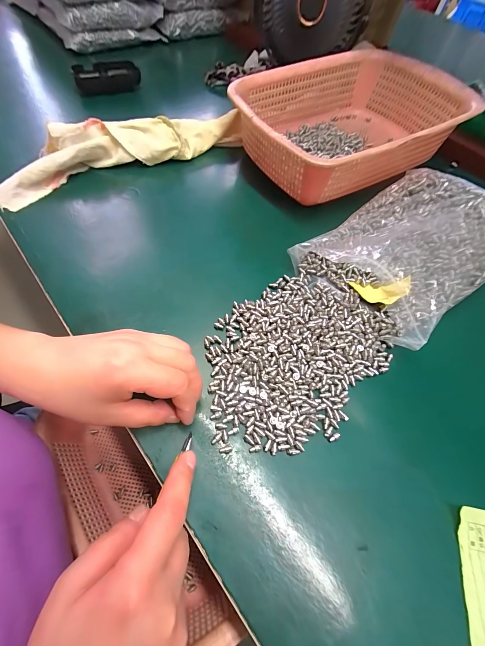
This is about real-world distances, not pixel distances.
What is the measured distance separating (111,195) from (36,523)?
39.1 centimetres

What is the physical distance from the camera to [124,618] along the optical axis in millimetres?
106

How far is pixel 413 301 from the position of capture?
1.043 ft

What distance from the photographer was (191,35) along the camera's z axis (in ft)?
2.356

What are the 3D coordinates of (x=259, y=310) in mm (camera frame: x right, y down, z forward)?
(16, -8, 286)

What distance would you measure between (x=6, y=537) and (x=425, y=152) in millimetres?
614

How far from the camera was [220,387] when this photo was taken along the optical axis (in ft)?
0.778

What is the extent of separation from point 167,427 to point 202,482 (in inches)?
2.02

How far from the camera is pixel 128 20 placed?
25.24 inches

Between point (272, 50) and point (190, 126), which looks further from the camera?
point (272, 50)

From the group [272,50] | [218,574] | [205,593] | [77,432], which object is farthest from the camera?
[272,50]

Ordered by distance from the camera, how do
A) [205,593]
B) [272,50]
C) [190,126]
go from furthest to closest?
[272,50] > [190,126] > [205,593]

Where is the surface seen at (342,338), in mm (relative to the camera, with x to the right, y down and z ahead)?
(96, 20, 276)

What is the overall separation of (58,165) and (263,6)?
0.405 m

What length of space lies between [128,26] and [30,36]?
0.351m

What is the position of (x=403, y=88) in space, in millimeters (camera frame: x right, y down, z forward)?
(239, -344, 492)

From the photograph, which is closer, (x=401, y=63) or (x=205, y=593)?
(x=205, y=593)

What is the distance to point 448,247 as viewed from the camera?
0.342 meters

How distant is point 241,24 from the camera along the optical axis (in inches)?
28.25

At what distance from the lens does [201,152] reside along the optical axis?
0.454 m

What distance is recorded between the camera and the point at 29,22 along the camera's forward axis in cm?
73.7

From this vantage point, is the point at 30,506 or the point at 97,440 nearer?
the point at 30,506

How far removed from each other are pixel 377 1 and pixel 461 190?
57.6 cm
